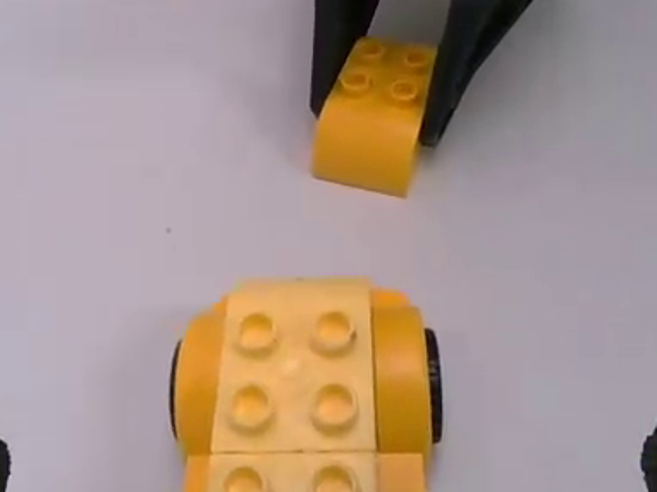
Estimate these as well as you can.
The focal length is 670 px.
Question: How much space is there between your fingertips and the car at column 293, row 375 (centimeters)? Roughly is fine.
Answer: 4cm

